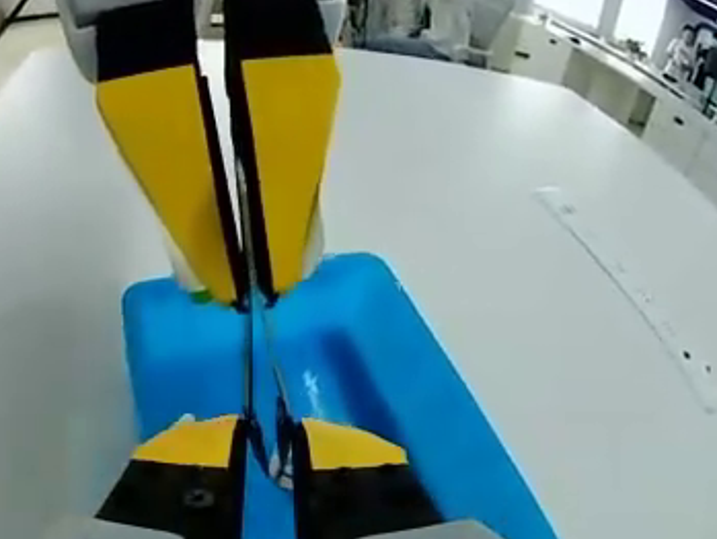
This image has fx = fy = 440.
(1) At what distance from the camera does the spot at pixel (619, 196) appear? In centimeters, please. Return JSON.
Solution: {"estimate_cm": 50.8}
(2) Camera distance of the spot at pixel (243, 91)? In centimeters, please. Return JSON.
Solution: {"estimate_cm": 8.0}
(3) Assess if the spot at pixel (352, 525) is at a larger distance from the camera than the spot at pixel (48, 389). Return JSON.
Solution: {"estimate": false}
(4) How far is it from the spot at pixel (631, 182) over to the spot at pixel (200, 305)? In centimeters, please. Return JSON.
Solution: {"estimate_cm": 65.2}
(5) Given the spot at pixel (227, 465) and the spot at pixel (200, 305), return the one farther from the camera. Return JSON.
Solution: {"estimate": "spot at pixel (200, 305)"}
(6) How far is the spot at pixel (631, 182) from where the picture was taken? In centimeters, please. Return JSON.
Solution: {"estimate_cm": 57.2}
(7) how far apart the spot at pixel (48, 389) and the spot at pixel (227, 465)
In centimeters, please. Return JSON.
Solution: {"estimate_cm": 14.4}
